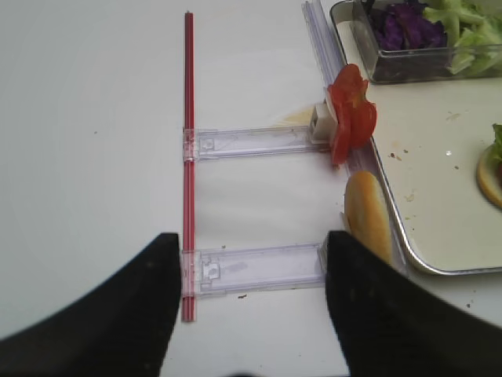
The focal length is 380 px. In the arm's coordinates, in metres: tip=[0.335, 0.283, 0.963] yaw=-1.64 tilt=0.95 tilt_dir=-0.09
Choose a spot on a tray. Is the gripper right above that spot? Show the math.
Tray: pixel (433, 133)
Where the gripper would land: (244, 356)
Gap right in the image ≈ 0.201 m
Gap up in the image ≈ 0.213 m
Image right, in the arm's axes = (cos(yaw), sin(yaw)) = (cos(-1.64), sin(-1.64)) = (-0.069, -0.998)
Image up, in the arm's axes = (-sin(yaw), cos(yaw)) = (0.998, -0.069)
Move = gap right * image right + gap up * image up = 0.201 * (-0.069, -0.998) + 0.213 * (0.998, -0.069) = (0.199, -0.215) m
Goal = tip + move = (0.335, 0.283) + (0.199, -0.215) = (0.534, 0.068) m
Distance to move = sqrt(0.199^2 + (-0.215)^2) = 0.293 m
Lined up (within 0.02 m)? 0.293 >= 0.02, so no
